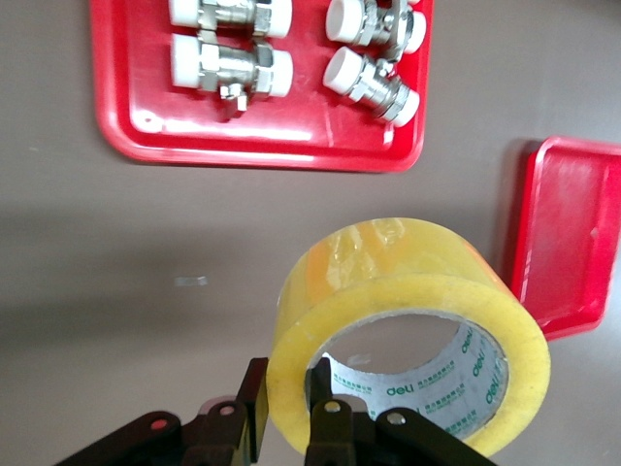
> Would you say the point at (507, 98) sits under 100 cm away from the camera? Return a boolean.
True
> Would you say the point at (23, 139) sits under 40 cm away from the camera? Return a boolean.
True
> Would you say the point at (265, 95) sits under 10 cm away from the camera? Return a boolean.
False
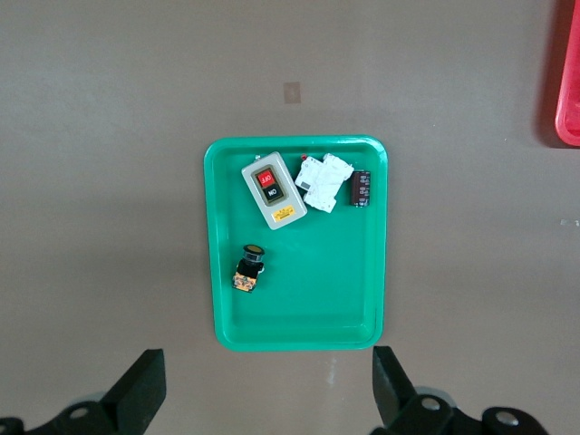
> Would you say the point at (372, 318) sits under 20 cm away from the camera? Return a boolean.
False
> Would you say the point at (76, 278) sits under 20 cm away from the camera? Return a boolean.
False
> Would you say the point at (432, 311) sits under 30 cm away from the camera? Return a boolean.
False
